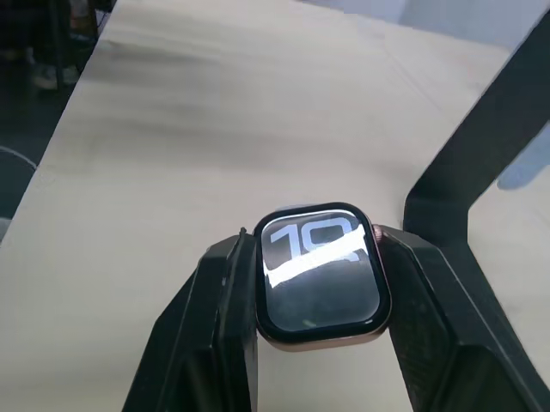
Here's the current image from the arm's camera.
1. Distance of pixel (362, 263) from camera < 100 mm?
Yes
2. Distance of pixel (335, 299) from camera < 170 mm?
Yes
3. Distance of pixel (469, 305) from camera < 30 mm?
No
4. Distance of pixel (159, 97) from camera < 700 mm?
Yes
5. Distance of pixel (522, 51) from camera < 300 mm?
Yes
